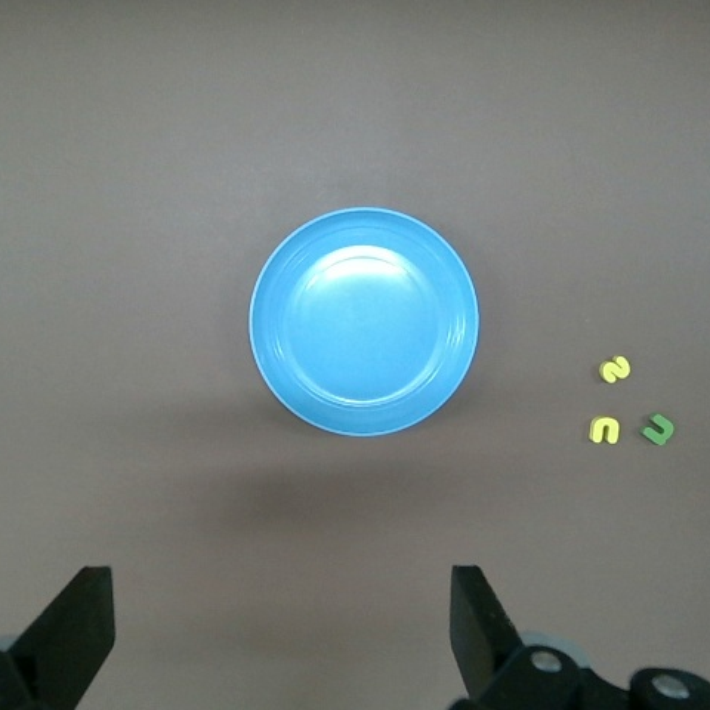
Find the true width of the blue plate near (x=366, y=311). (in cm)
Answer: 19.6 cm.
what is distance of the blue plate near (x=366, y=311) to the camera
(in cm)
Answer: 50.9 cm.
